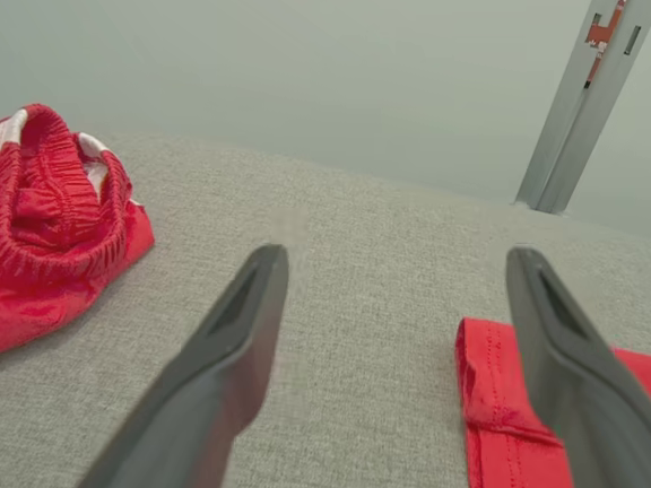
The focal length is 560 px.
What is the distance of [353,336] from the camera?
274 millimetres

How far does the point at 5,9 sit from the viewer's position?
28.75 inches

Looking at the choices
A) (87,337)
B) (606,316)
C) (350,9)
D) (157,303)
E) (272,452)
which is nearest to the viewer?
(272,452)

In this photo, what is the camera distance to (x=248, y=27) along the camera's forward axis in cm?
69.5

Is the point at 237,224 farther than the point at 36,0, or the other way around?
the point at 36,0

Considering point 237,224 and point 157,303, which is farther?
point 237,224

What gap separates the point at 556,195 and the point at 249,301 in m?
0.742

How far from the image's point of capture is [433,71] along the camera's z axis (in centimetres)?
68.6

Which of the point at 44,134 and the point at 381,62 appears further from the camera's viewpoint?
the point at 381,62

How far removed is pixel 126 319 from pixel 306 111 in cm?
52.4

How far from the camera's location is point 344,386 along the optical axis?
246 millimetres

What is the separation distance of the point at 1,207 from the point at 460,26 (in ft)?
1.851

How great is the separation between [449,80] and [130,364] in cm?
56.9

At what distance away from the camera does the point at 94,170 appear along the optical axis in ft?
1.034

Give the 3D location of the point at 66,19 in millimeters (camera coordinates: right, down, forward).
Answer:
(-329, -287, 725)

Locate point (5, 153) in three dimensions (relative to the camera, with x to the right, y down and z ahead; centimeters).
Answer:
(-15.0, -4.3, 27.1)

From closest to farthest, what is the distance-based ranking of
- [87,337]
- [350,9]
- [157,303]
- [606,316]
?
[87,337]
[157,303]
[606,316]
[350,9]

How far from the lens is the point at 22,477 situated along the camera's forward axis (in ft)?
0.651

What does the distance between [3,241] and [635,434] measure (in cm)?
23.9

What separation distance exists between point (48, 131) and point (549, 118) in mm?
599

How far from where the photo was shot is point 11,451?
0.674 ft

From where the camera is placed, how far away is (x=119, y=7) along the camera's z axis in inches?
27.83

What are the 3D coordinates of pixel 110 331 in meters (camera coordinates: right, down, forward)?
(-0.096, 0.039, 0.257)
